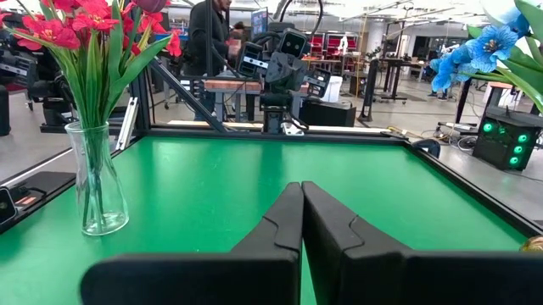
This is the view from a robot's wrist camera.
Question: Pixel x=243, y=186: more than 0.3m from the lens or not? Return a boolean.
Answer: true

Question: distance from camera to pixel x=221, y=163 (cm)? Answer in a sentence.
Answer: The distance from the camera to pixel x=221, y=163 is 62.3cm.

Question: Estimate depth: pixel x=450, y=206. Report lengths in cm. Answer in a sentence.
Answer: Seen from the camera, pixel x=450, y=206 lies at a depth of 49.3cm.

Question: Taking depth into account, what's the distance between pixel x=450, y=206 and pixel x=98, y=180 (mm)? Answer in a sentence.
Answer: A string stretched from pixel x=450, y=206 to pixel x=98, y=180 would measure 568mm.

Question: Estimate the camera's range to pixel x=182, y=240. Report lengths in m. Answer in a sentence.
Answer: In this image, the depth of pixel x=182, y=240 is roughly 0.380m.

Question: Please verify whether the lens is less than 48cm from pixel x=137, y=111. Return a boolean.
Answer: false

